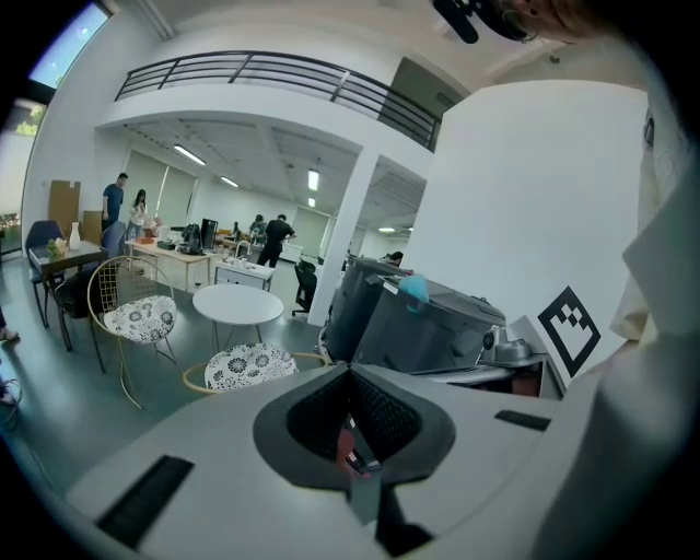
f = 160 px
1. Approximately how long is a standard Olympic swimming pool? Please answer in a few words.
50 metres
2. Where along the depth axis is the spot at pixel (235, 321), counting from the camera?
That's 65.8 centimetres.
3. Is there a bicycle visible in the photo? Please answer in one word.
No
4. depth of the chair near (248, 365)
That's 67.0 centimetres.
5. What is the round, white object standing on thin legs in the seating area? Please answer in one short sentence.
It is a table.
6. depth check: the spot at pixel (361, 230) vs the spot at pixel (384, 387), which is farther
the spot at pixel (361, 230)
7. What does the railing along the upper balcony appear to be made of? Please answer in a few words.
Dark painted metal
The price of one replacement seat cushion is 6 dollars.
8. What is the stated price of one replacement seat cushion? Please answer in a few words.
6 dollars
